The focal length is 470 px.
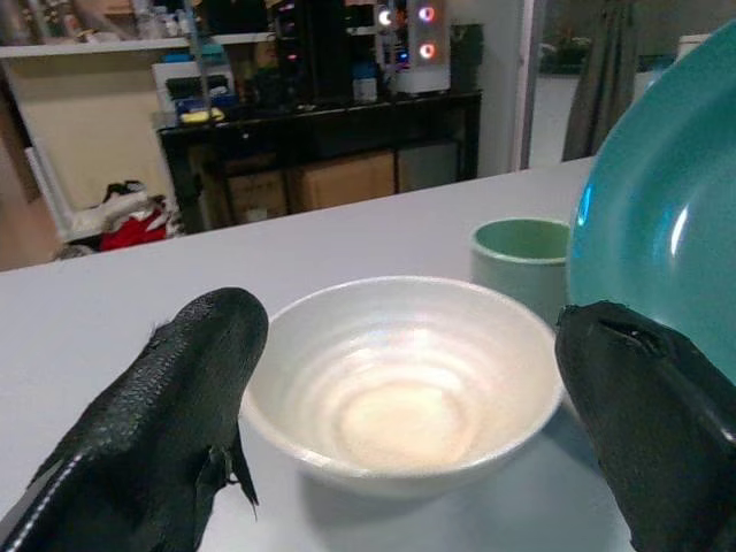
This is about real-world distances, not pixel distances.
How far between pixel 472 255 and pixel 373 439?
13.5cm

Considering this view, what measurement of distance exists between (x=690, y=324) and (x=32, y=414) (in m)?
0.388

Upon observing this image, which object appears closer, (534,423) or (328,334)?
(534,423)

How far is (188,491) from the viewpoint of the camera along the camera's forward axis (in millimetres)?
66

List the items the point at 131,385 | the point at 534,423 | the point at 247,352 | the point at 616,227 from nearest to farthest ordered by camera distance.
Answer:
the point at 131,385 < the point at 247,352 < the point at 534,423 < the point at 616,227

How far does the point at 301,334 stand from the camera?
29.4 cm

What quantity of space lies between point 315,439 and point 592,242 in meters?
0.183

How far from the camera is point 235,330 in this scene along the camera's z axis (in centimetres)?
8.3

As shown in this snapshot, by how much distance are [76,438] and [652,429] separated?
8.1 cm

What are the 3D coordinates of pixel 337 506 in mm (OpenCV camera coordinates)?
(-17, 113, 231)

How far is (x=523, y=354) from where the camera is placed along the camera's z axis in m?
0.244

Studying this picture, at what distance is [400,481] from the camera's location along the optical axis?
0.176m

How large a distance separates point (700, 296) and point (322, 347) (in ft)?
0.672

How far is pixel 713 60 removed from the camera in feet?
0.736

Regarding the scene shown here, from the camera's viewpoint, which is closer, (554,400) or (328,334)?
(554,400)

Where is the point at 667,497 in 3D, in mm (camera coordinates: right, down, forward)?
(44, 33, 69)

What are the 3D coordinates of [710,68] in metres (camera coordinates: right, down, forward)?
(0.162, -0.100, 0.226)

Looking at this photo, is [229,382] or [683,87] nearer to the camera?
[229,382]

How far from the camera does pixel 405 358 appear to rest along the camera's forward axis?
0.981 feet

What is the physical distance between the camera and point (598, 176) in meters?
0.252

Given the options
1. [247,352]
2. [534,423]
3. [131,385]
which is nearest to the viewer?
[131,385]

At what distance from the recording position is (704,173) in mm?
237

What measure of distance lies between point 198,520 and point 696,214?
0.261 meters
